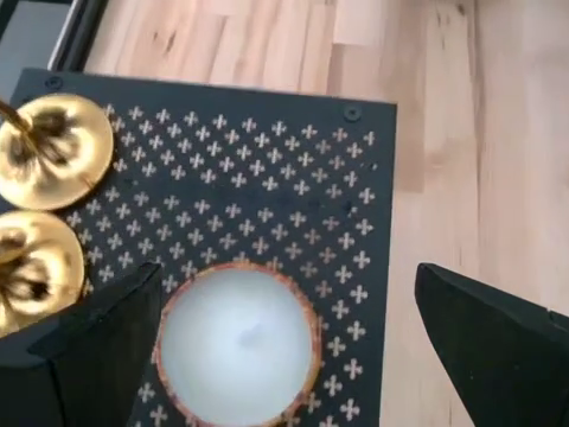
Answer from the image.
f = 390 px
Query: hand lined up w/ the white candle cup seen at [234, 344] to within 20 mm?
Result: no
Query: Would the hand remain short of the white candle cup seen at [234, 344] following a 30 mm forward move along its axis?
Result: no
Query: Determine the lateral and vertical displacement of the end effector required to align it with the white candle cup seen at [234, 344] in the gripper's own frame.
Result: left: 19 mm / down: 35 mm
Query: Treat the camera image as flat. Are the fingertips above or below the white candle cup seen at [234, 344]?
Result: above
